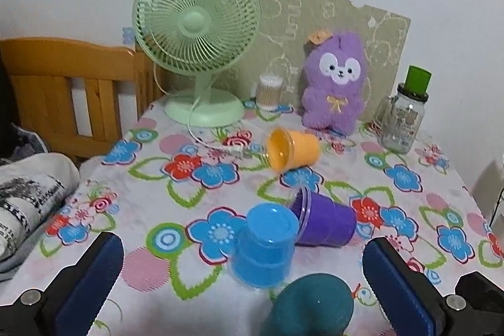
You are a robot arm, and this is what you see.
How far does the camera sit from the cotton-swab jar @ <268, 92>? 26.3 inches
